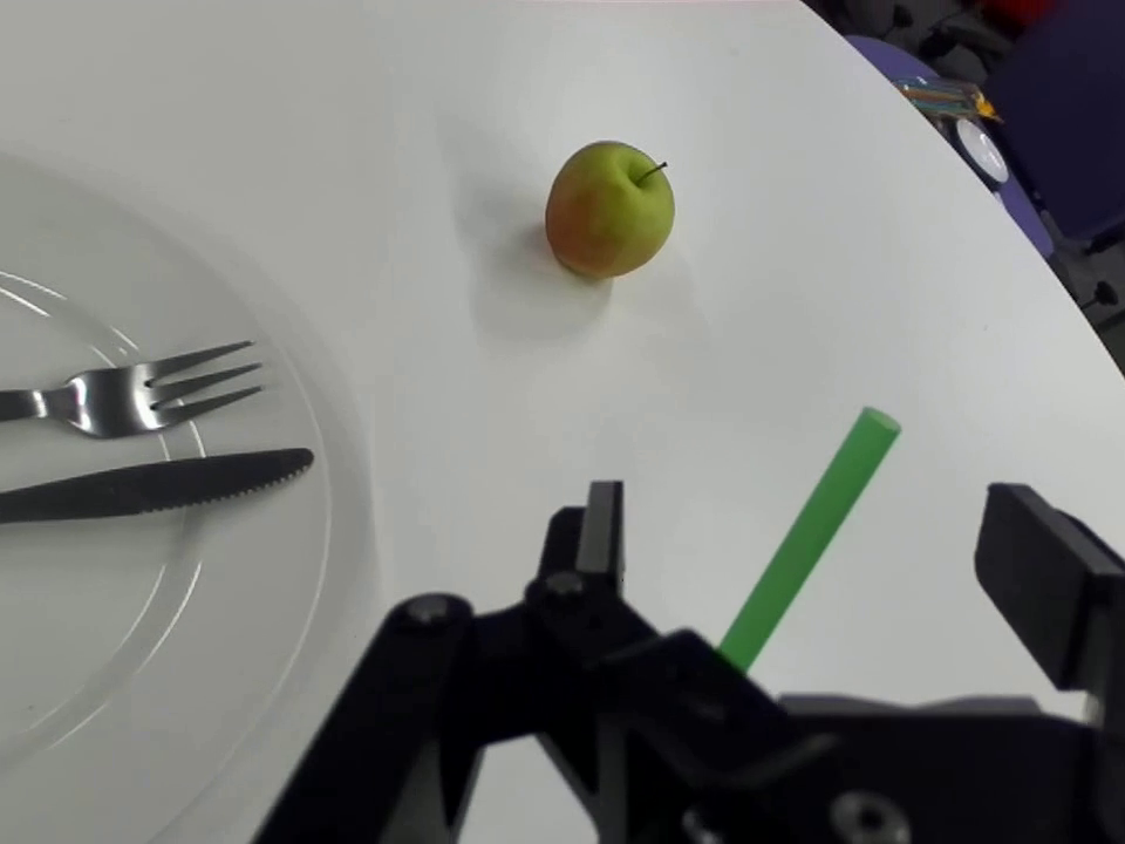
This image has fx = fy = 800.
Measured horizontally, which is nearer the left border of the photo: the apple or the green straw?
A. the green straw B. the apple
B. the apple
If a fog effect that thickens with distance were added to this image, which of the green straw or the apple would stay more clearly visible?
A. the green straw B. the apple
A. the green straw
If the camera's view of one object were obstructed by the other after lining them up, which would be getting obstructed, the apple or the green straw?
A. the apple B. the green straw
A. the apple
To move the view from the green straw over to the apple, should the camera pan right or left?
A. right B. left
B. left
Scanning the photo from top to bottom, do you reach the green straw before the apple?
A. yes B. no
B. no
